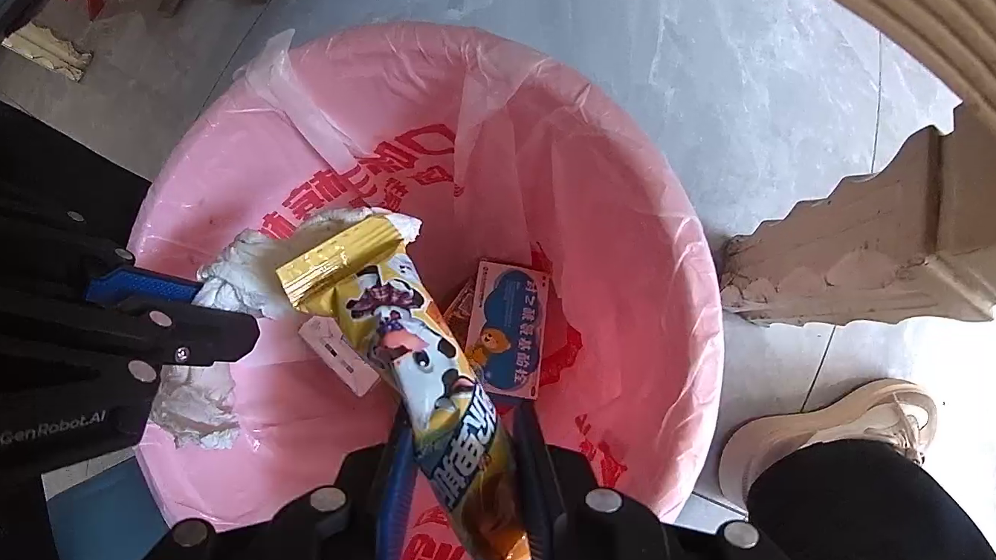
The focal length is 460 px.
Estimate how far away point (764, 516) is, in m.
0.25
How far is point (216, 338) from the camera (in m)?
0.13
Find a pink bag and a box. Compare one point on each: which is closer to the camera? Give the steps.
Pink bag: at (461, 128), depth ≈ 19.8 cm
Box: at (506, 330), depth ≈ 35.2 cm
Comparison: 19.8 < 35.2
Closer to the camera: pink bag
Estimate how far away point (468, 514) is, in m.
0.10
